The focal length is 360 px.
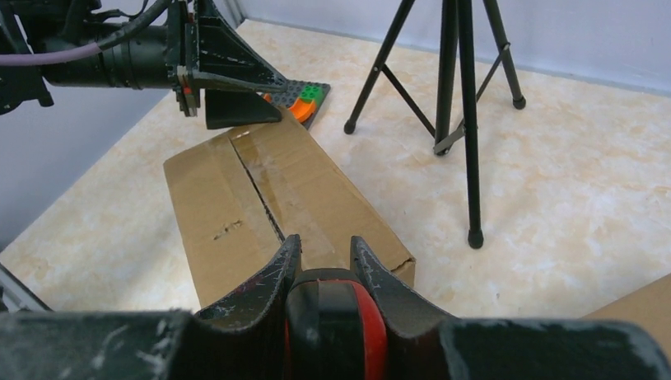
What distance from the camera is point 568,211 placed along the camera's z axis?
0.46 m

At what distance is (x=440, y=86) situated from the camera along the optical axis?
43.6 centimetres

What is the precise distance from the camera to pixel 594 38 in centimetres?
53.7

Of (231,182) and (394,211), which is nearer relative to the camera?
(231,182)

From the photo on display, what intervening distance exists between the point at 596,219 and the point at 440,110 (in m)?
0.24

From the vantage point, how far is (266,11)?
34.17 inches

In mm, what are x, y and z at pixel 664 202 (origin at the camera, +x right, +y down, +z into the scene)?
(414, 16, 440)

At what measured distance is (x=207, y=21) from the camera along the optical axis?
0.31 metres

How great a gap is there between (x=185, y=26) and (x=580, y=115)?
21.84 inches

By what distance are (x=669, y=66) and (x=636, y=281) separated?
34.3cm

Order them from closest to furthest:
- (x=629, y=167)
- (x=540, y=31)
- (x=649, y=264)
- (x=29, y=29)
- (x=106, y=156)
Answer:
(x=29, y=29) → (x=649, y=264) → (x=629, y=167) → (x=540, y=31) → (x=106, y=156)

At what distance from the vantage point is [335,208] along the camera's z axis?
307 millimetres

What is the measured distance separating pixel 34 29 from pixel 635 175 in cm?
67.7

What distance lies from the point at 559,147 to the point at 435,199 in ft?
0.66

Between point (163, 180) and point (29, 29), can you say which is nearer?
point (29, 29)

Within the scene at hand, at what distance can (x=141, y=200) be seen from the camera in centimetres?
60.8

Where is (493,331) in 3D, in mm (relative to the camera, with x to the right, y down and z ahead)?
(18, 16, 39)

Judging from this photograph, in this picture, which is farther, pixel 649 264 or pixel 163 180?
pixel 163 180

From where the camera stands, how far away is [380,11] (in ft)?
2.33

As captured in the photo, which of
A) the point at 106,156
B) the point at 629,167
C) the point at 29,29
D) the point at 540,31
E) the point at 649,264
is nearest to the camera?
the point at 29,29

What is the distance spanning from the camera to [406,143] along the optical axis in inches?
22.39

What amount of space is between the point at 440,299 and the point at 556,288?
132 millimetres

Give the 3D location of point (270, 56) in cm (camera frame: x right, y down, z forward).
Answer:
(-14.1, -28.9, 77.3)
